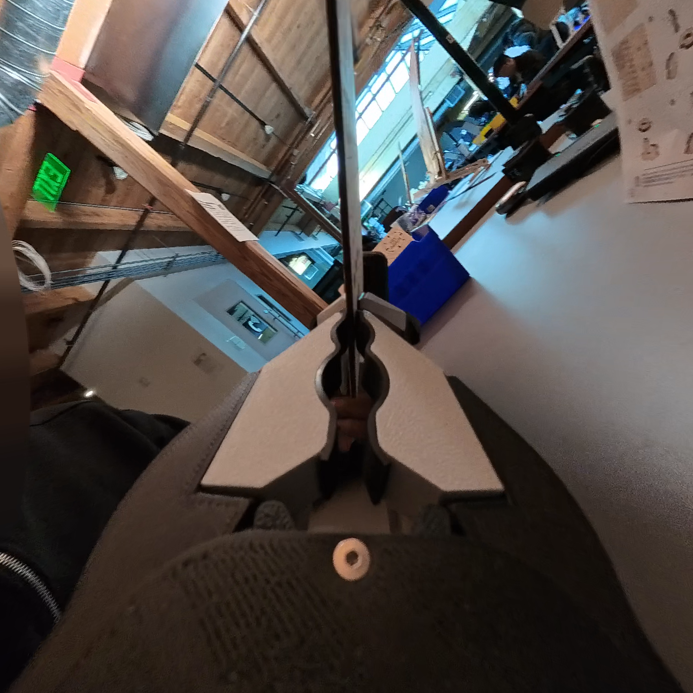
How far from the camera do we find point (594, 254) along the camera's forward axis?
0.251 m

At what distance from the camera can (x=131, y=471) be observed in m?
0.366

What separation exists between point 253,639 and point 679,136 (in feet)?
1.077

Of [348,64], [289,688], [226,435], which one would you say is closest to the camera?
[289,688]

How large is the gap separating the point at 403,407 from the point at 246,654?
5.5 centimetres

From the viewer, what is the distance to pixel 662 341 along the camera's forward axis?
5.99 inches

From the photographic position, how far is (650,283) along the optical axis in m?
0.184

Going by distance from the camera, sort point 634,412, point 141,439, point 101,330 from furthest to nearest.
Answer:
point 101,330
point 141,439
point 634,412

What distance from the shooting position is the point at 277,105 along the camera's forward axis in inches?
191.22

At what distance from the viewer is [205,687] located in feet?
0.130

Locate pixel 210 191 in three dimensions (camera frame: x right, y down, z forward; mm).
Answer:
(-2115, -2438, 5000)

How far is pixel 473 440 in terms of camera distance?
74 millimetres

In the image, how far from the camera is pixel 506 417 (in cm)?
20.5

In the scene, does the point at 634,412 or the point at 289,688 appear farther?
the point at 634,412

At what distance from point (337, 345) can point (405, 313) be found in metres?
0.121

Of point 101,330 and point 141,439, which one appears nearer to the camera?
point 141,439

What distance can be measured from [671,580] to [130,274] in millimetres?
4852

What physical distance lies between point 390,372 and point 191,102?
187.11 inches

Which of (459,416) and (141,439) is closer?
(459,416)

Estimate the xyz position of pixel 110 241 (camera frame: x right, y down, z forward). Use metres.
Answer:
(-2.973, -1.322, 4.074)

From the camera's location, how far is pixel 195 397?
14.659ft

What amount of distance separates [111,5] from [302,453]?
2.946 m

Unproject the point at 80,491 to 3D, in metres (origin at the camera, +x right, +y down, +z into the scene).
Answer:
(-0.258, 0.142, 0.319)
